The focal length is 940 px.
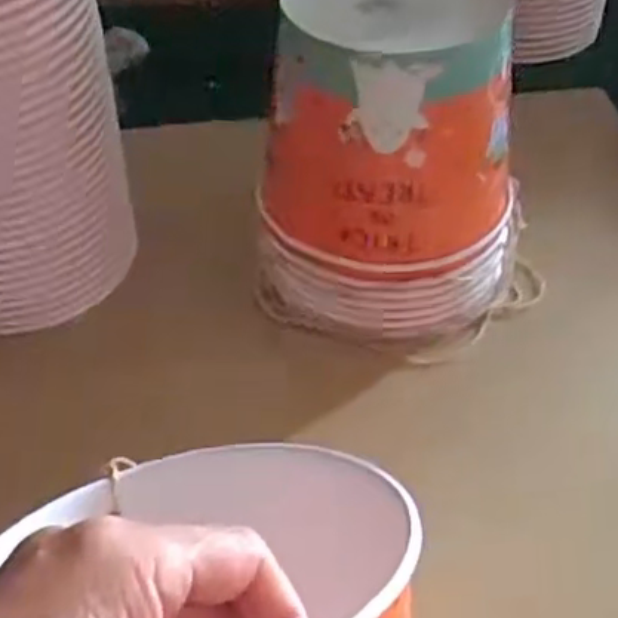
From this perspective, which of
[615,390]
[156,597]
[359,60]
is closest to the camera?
[156,597]

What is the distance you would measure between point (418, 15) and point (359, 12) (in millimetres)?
33

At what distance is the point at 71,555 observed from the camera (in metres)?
0.229

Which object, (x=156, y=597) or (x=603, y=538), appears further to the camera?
(x=603, y=538)

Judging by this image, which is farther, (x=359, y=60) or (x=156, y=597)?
(x=359, y=60)

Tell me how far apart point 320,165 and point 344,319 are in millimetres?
105

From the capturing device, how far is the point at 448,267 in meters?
0.594

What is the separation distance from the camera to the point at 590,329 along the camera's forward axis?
60.9cm

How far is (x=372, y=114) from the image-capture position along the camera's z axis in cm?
51.9

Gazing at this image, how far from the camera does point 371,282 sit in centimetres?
59.0

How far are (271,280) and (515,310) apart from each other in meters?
0.166

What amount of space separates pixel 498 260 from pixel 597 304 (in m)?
0.071

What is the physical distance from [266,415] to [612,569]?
10.10 inches

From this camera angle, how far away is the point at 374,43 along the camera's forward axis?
51.7cm

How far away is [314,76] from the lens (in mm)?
532

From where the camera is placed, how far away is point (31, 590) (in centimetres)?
22.2

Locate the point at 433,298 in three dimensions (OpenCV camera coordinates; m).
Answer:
(0.079, -0.006, 0.599)

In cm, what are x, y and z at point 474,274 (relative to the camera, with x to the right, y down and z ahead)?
(10.7, -2.2, 61.1)

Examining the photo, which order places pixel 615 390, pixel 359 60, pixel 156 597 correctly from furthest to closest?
pixel 615 390, pixel 359 60, pixel 156 597

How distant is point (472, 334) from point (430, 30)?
19.8 cm

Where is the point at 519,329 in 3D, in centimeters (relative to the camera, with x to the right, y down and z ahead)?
(13.9, 1.4, 62.4)

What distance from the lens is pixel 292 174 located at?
1.882 feet

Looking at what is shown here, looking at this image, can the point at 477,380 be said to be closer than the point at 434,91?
No
